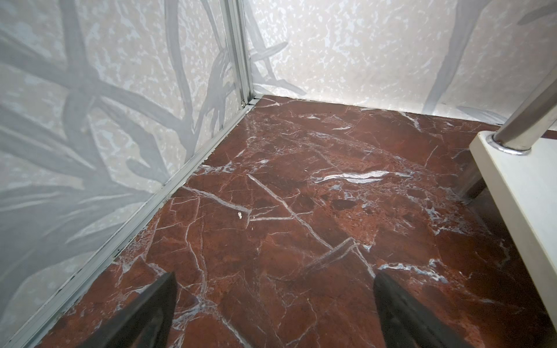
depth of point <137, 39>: 256 millimetres
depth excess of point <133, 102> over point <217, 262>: 74 millimetres
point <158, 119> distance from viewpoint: 304 millimetres
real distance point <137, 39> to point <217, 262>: 283 millimetres
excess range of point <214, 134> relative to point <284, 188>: 182 millimetres
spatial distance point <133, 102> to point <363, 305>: 344 millimetres
